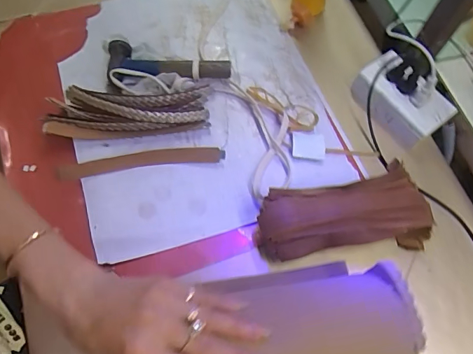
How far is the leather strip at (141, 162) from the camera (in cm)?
46.7
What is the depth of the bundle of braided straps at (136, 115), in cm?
48.8
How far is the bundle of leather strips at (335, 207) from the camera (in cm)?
44.7
